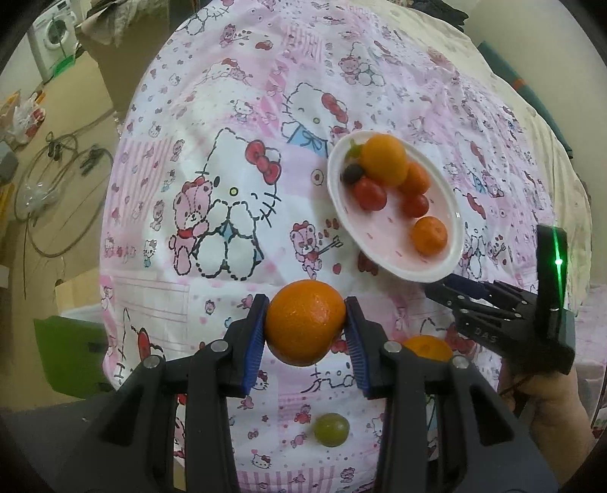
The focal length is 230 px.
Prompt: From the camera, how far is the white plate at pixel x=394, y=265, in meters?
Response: 0.223 m

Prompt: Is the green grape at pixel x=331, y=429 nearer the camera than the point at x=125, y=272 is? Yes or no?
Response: yes

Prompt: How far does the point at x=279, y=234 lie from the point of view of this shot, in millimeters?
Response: 198 mm

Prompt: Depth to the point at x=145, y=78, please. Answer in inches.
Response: 7.3 in

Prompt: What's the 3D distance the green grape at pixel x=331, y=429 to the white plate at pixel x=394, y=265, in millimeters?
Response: 165 mm

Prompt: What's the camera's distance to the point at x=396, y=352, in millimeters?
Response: 74 mm

